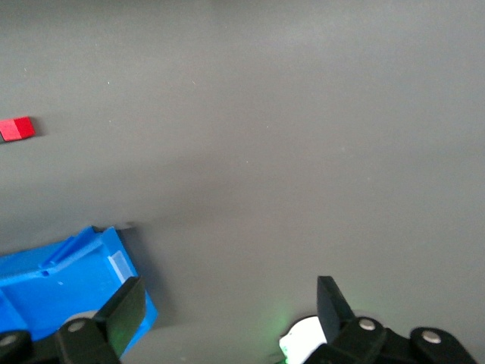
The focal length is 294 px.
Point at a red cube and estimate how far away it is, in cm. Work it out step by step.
Position in the image: (17, 129)
Edges: (15, 119), (19, 139)
Size in the image = √((19 - 15)² + (139 - 119)²) = 20 px
Real size ≈ 3.7 cm
Depth = focal length × real size / size in the image = 294 × 3.7 / 20 = 54.4 cm
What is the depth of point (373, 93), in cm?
53.1
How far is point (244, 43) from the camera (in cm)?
50.0
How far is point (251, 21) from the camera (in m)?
0.488
